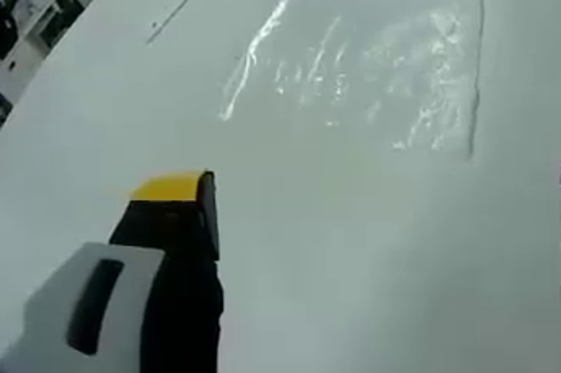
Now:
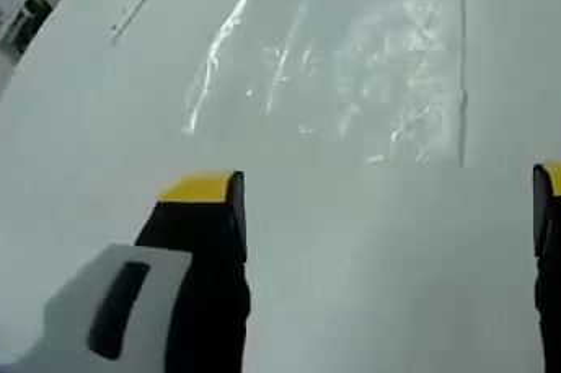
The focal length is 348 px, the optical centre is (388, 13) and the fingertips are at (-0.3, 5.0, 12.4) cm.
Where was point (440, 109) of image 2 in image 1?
[455, 106]
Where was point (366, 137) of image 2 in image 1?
[388, 129]
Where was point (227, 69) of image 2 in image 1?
[264, 67]
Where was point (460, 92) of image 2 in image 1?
[474, 91]
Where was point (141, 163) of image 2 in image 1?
[168, 151]
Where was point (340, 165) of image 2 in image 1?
[362, 156]
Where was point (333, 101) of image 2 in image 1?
[360, 98]
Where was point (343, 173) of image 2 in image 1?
[365, 164]
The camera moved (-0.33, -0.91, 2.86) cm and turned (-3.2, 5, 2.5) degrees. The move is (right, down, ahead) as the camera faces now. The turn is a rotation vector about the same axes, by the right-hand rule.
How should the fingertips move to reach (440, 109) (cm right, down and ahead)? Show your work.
In image 1: (455, 106)
Lens distortion: small
Corrected for the turn = (455, 106) rotated by (3.2, -5, -2.5) degrees = (427, 82)
Shift in y = 82 - 109 = -27 px
Pixels from centre = 82 - 13 = 69 px
Depth = (focal length * move down - pixels from centre * move ahead) / shift = (348 * (-0.91) - 69 * 2.86) / (-27) = (-316.68 - 197.34) / (-27) = -514.02 / (-27) = 19.0 cm
Right of the camera: about 3.0 cm
Down from the camera: about 5.4 cm
From the fingertips = (right, down, depth) - fingertips = (3.0, 5.4, 19.0) - (-0.3, 5.0, 12.4) = (3.3, 0.4, 6.6) cm
Between the fingers? no
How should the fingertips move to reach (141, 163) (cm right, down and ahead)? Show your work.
In image 1: (168, 151)
Lens distortion: too large to triangulate
Depth: about 22.4 cm
Right of the camera: about -21.5 cm
Down from the camera: about 13.1 cm
From the fingertips = (right, down, depth) - fingertips = (-21.5, 13.1, 22.4) - (-0.3, 5.0, 12.4) = (-21.2, 8.1, 10.0) cm
Between the fingers? no
